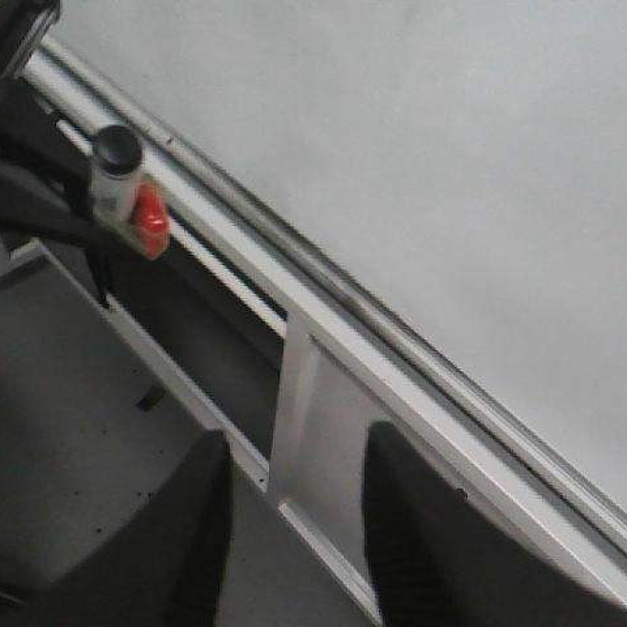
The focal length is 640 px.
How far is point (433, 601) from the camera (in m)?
0.07
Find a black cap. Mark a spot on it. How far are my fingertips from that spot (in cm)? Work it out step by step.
Where the fingertips would meet: pixel (306, 473), depth ≈ 11.7 cm
Black cap: pixel (116, 146), depth ≈ 21.2 cm
Ahead = object depth − fingertip depth = 21.2 − 11.7 = 9.5 cm
Right of the fingertips ≈ -6.2 cm
Down from the fingertips ≈ -8.2 cm
Total distance = √(ahead² + right² + down²) = √(9.5² + (-6.2)² + (-8.2)²) = 14.0 cm
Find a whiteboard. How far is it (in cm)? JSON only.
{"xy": [502, 162], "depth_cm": 22.6}
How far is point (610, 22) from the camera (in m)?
0.17
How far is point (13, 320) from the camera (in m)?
1.31
